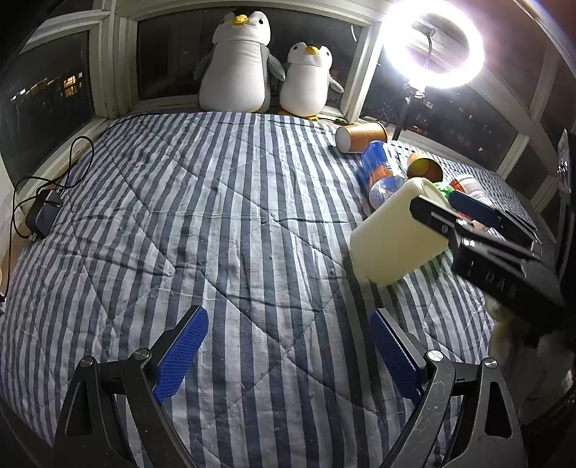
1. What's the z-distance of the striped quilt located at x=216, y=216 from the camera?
9.4 inches
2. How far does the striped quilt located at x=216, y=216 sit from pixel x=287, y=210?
3.4 inches
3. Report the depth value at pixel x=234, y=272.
7.9 inches
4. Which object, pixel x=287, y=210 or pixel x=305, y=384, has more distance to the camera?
pixel x=287, y=210
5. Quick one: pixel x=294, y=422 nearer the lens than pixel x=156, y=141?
yes
